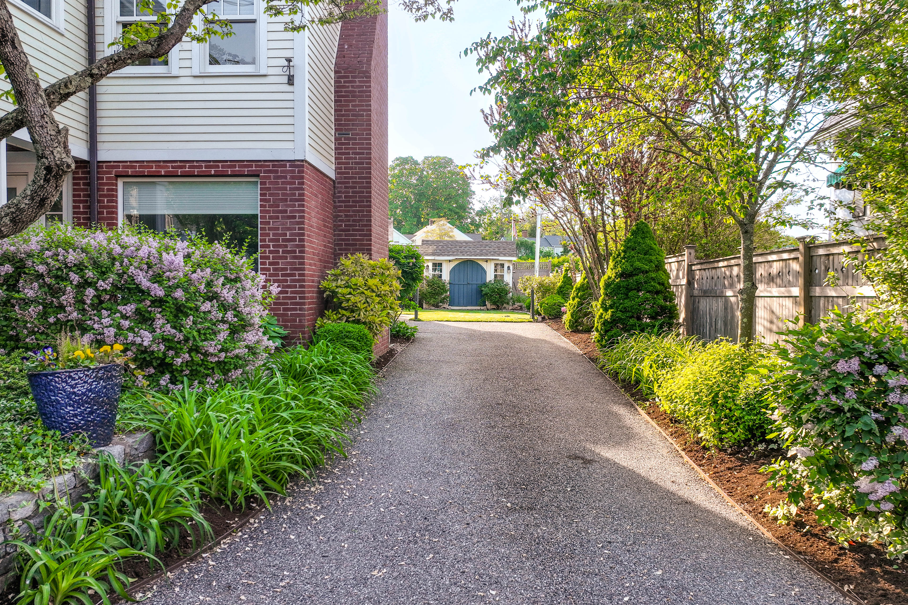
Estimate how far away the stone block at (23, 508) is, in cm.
258.4
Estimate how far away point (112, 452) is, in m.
3.289
